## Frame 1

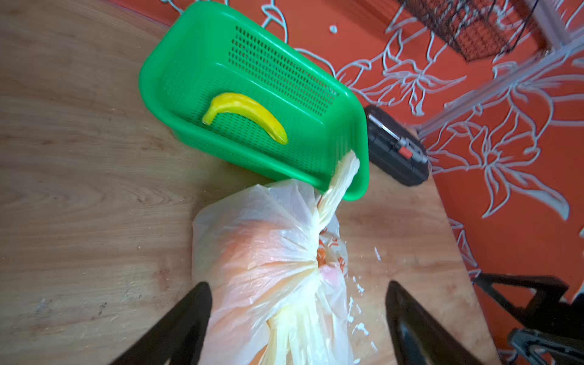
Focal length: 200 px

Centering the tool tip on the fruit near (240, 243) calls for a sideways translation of 2 inches left.
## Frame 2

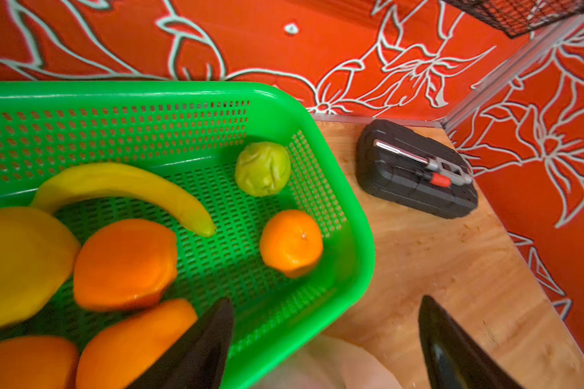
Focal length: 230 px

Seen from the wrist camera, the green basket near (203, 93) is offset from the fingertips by 5 inches left.
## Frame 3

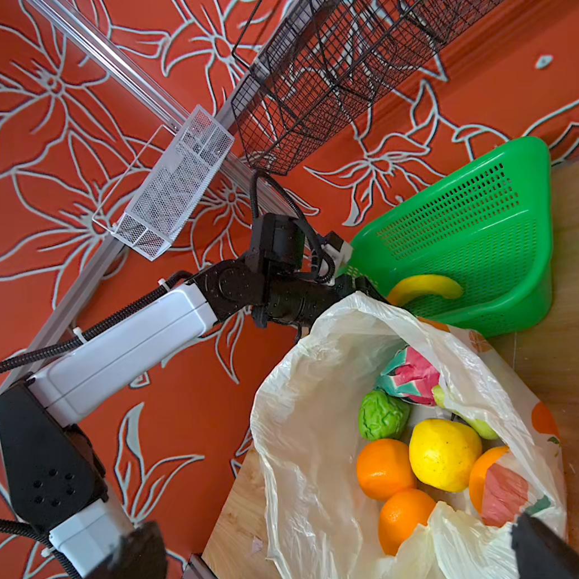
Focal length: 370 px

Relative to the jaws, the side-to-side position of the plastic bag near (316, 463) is 1 inch left.
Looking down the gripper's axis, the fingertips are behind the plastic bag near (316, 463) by 10 inches.
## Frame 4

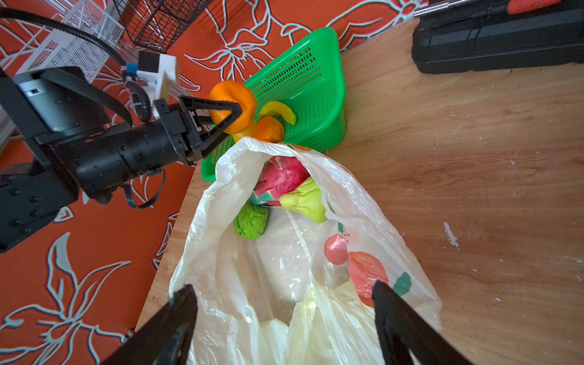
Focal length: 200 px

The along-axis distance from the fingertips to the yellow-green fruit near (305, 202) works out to 8 inches.
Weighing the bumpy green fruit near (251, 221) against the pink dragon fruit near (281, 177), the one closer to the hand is the pink dragon fruit.
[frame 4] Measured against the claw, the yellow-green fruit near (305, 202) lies right.
